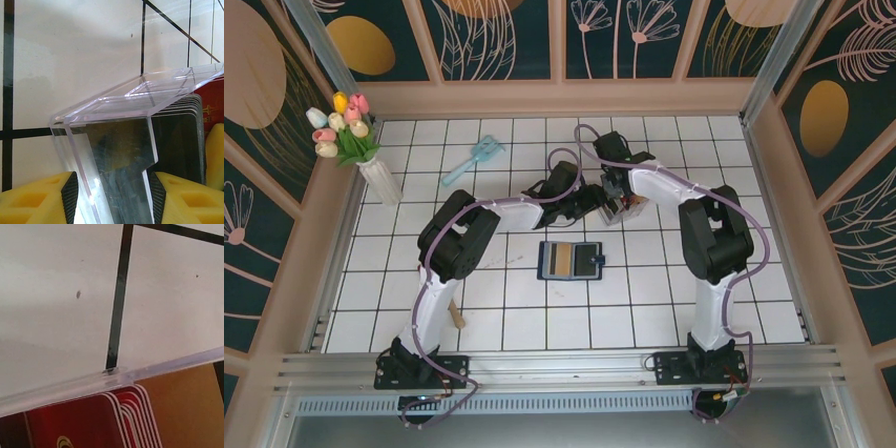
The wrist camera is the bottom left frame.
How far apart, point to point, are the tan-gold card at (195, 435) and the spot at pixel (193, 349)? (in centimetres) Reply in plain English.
Looks like 7.1 cm.

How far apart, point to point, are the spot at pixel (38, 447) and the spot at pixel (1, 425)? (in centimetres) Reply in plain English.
Looks like 1.0 cm.

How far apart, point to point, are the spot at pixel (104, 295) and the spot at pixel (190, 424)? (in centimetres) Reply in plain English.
Looks like 7.6 cm.

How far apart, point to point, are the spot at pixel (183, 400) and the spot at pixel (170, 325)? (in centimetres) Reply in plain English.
Looks like 6.9 cm.

